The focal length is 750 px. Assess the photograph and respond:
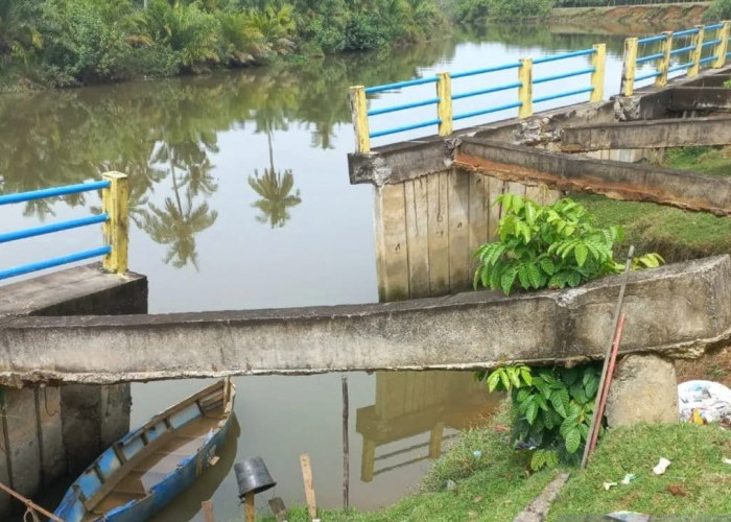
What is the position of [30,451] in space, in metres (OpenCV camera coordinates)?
(-2.79, 1.59, 6.26)

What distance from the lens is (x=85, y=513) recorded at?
630cm

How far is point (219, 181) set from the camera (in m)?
18.2

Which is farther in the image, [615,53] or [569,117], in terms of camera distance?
[615,53]

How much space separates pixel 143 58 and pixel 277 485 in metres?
28.5

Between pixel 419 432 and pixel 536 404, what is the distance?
369cm

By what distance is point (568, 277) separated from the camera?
4.40 metres

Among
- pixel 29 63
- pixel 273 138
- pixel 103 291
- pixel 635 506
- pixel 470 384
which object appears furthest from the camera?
pixel 29 63

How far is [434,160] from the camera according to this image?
32.3 feet

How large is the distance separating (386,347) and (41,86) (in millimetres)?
28756

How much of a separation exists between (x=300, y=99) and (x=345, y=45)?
14.6 meters

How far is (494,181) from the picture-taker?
1055 centimetres

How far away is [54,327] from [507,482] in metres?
3.19

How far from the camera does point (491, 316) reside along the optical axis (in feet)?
14.8

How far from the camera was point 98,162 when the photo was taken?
1952 cm

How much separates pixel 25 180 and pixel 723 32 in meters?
16.1

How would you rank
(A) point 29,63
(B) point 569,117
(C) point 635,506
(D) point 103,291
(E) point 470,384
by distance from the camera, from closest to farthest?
(C) point 635,506
(D) point 103,291
(E) point 470,384
(B) point 569,117
(A) point 29,63

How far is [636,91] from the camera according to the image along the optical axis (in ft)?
42.9

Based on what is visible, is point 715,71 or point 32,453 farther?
point 715,71

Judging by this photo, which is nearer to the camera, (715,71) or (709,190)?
(709,190)

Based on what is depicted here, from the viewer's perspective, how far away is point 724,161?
1301cm

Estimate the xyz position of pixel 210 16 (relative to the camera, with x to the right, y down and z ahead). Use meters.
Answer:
(-6.72, -10.61, 32.50)

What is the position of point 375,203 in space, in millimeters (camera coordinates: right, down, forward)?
(128, -748, 9680)
